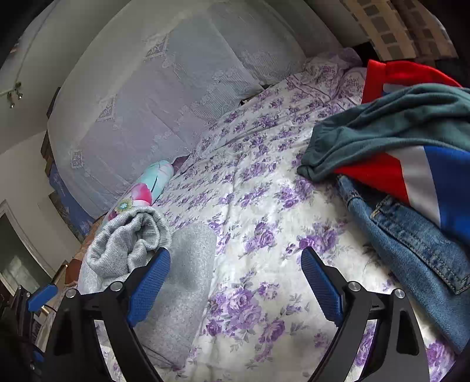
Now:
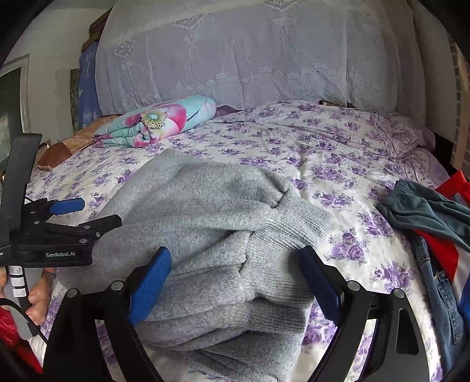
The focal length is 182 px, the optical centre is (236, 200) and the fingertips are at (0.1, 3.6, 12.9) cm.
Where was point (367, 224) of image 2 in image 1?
[284, 199]
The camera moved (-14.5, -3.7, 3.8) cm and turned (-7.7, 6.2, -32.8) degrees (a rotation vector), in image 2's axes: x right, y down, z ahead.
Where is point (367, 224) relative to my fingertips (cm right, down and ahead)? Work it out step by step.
Same point in image 1: (284, 199)
Lens distortion: too large to triangulate
Depth ≈ 20.4 cm
Right of the camera ≈ 18.5 cm
Down from the camera ≈ 3.3 cm
From the fingertips = (right, down, depth) - fingertips = (18.5, 3.3, 20.4) - (0.1, 3.6, 12.9) = (18.4, -0.3, 7.5) cm
Is that point where the fingertips would close? no
